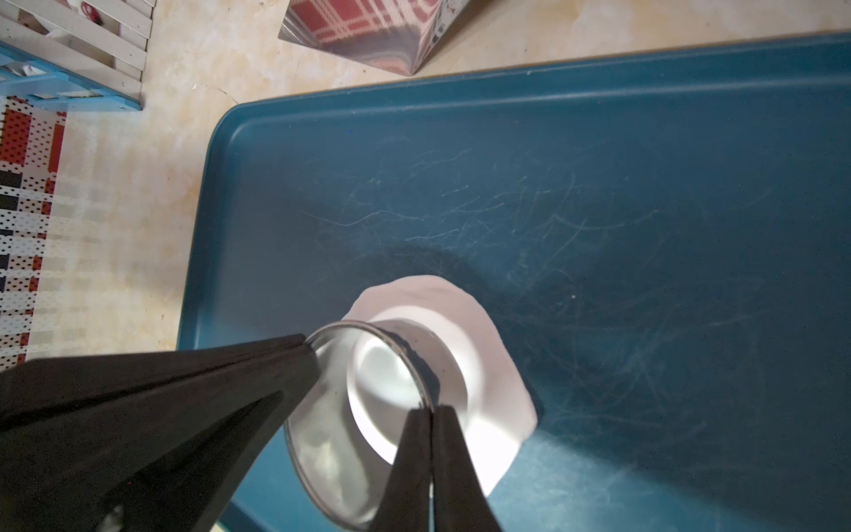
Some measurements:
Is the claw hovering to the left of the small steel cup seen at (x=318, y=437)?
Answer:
no
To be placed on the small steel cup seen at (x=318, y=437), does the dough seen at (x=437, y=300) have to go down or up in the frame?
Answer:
down
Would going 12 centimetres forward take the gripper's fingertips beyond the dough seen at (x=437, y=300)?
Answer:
yes
